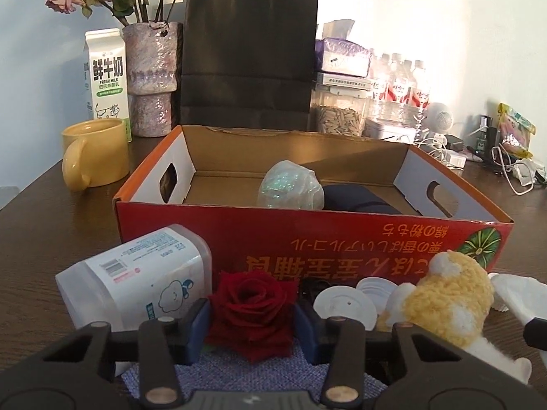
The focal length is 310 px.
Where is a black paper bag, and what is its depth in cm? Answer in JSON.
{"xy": [249, 36], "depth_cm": 49.4}
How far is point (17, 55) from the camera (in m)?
0.534
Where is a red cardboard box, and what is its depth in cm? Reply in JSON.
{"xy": [200, 181], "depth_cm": 39.2}
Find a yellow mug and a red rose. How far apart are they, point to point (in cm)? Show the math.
Yellow mug: at (95, 147), depth ≈ 34.3 cm
Red rose: at (253, 305), depth ≈ 14.7 cm
Difference across the image ≈ 24.3 cm
Depth difference = 34.3 − 14.7 = 19.6 cm
Distance = √(difference across the image² + depth difference²) = √(24.3² + 19.6²) = 31.2 cm
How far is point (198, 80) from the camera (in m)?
0.534
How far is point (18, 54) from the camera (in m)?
0.532
